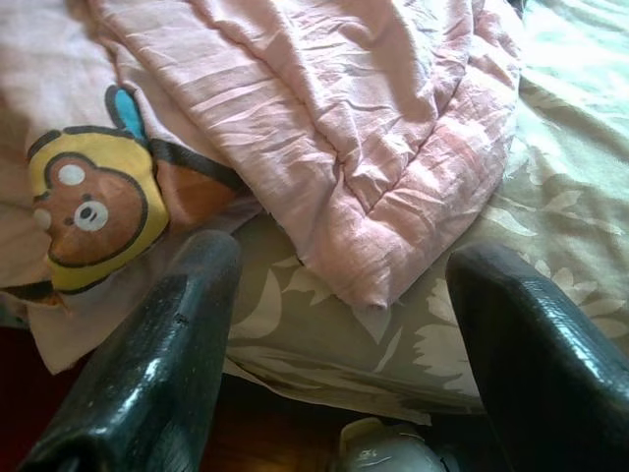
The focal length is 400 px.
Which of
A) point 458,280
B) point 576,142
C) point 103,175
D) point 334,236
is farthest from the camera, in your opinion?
point 576,142

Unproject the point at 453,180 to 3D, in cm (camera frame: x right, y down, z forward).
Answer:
(7.9, -3.1, 21.7)

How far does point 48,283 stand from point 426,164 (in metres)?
0.215

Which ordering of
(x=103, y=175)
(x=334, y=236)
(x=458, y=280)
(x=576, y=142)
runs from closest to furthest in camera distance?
(x=458, y=280)
(x=103, y=175)
(x=334, y=236)
(x=576, y=142)

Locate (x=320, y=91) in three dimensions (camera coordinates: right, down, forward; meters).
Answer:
(0.005, -0.080, 0.215)

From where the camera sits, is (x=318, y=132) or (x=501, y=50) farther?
(x=501, y=50)

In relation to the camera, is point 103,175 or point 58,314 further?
point 58,314

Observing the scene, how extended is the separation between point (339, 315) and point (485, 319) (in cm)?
16.0

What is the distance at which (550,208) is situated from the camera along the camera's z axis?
22.6 centimetres

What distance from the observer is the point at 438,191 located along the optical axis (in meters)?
0.214

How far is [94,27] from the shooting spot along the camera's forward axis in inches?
8.23

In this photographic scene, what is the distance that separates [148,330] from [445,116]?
224 millimetres

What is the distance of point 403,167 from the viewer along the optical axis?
8.62 inches

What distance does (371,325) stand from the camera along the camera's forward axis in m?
0.234

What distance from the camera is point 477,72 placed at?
254mm

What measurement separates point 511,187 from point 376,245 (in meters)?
0.097

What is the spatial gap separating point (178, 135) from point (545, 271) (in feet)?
0.702

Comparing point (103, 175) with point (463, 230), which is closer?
point (103, 175)

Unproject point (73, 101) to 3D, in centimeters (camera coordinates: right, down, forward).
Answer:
(-11.4, -6.4, 18.6)

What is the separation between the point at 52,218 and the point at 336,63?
0.559ft

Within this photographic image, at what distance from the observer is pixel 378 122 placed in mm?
224

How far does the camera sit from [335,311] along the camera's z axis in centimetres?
23.6

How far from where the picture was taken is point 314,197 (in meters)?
0.208
